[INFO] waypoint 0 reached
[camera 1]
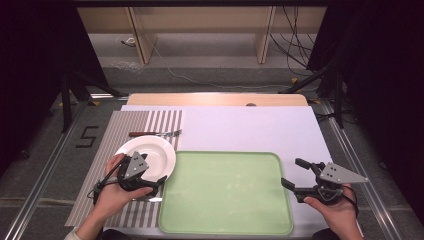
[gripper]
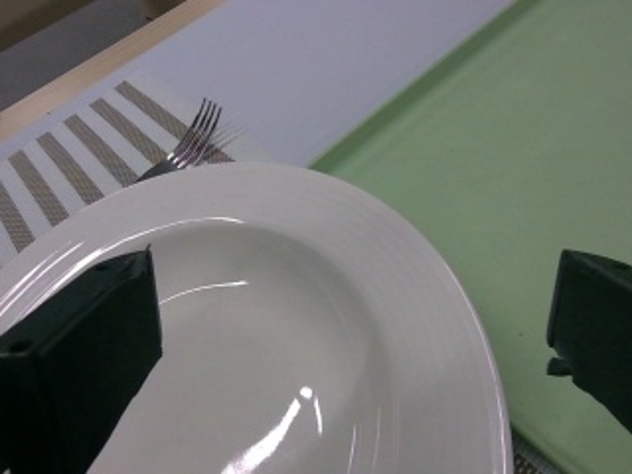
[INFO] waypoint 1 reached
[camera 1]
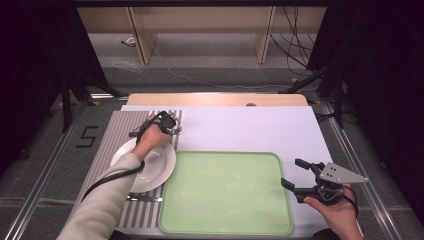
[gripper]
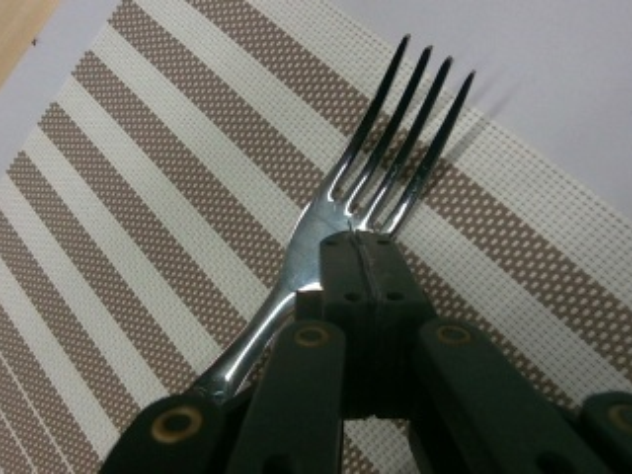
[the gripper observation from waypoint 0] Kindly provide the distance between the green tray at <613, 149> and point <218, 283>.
It comes to 20.4 centimeters.
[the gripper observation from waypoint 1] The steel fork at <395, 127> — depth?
11.3 centimeters, roughly.
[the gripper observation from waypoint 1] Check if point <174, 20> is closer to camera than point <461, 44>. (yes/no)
no
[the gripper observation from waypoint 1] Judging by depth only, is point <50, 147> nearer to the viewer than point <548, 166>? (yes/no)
no
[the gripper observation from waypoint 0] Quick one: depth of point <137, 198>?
Somewhere near 20.3 centimeters.
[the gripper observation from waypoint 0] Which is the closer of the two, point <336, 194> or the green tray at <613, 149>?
The closer one is point <336, 194>.
